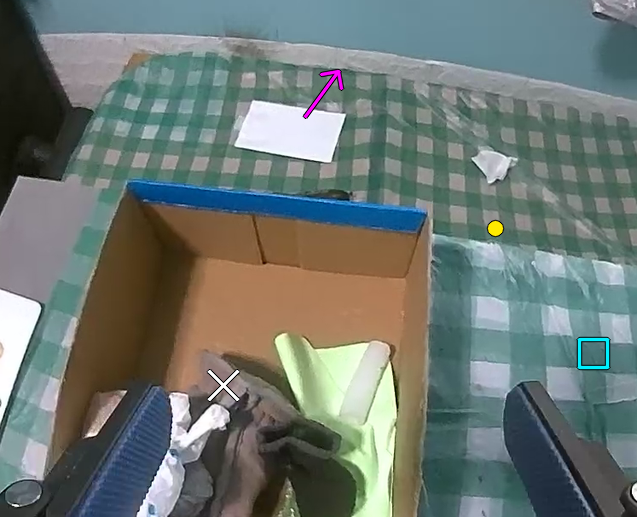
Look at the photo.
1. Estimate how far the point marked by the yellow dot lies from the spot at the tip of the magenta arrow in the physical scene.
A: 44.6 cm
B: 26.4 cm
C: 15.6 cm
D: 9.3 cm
A
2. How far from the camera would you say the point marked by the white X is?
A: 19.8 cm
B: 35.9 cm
B
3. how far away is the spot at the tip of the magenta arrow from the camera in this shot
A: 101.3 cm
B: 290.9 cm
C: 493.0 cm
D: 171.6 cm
A
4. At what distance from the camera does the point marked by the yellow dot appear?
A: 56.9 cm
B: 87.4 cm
B
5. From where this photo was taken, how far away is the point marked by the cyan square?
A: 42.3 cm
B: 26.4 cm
A
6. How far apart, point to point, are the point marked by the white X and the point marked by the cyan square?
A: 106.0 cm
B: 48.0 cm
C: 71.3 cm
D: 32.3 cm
D
